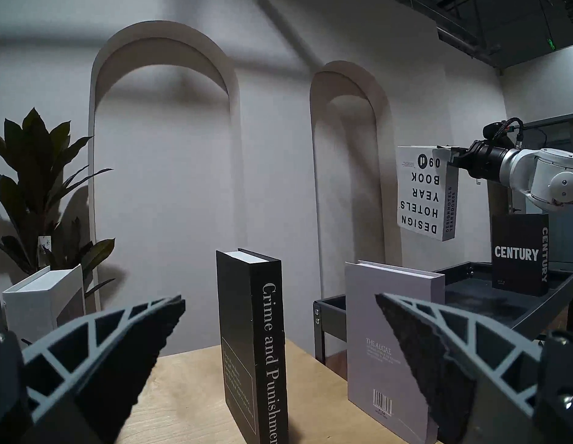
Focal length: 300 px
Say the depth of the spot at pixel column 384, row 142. Approximately 2.380 m.
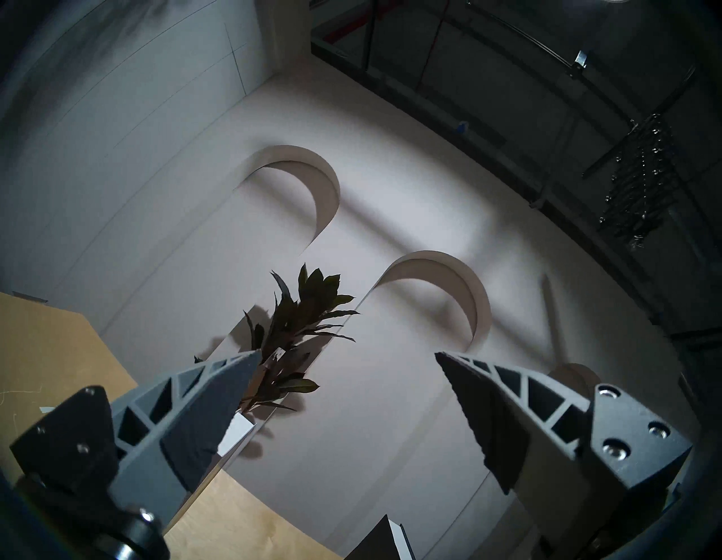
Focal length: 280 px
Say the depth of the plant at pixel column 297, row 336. Approximately 1.507 m.
